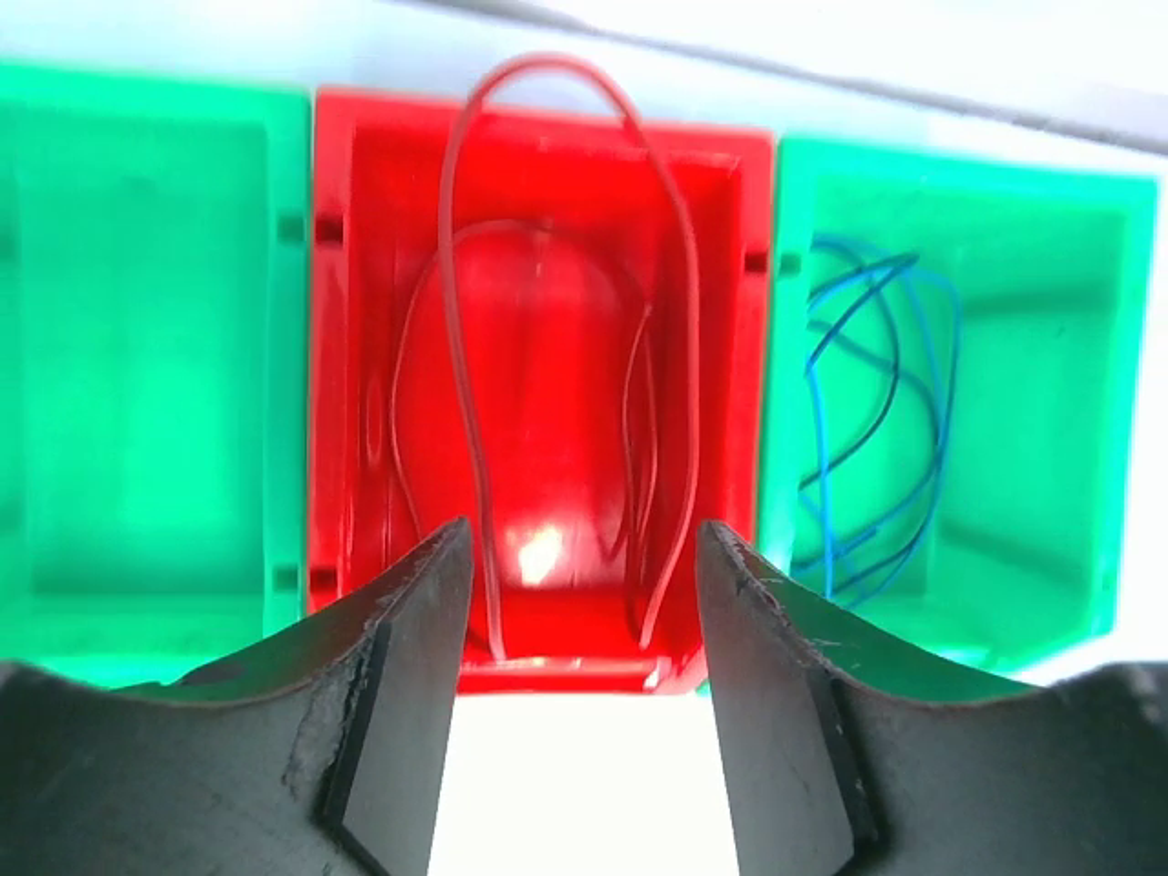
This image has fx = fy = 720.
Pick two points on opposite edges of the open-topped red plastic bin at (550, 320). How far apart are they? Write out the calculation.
Actual span ~ 17.4 cm
Edge pixels: (529, 688), (545, 114)
Span in the image = sqrt((545 - 529)**2 + (688 - 114)**2) = 574 px
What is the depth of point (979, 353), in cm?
27.1
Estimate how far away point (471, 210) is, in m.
0.24
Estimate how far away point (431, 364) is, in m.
0.26
